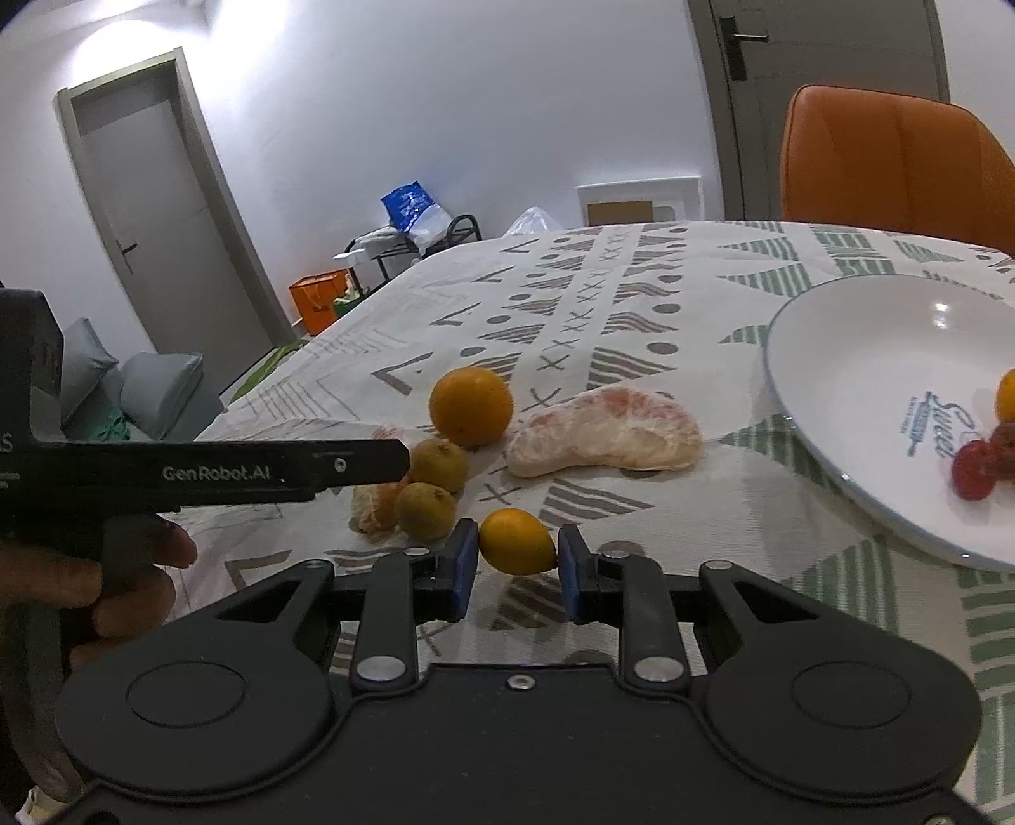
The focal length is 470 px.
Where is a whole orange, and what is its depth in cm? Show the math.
Position in the image: (471, 406)
Edge pixels: (431, 421), (511, 393)
Apparent size = √((511 − 431)² + (421 − 393)²) = 85 px
Real size ≈ 4.3 cm
Distance from the camera = focal length × real size ÷ apparent size = 470 × 4.3 ÷ 85 = 23.8 cm
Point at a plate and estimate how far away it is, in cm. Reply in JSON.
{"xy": [825, 356], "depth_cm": 20.1}
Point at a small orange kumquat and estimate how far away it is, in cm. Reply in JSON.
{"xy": [517, 541], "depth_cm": 12.7}
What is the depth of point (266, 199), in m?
2.196
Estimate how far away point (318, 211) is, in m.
2.119
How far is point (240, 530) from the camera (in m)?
0.234
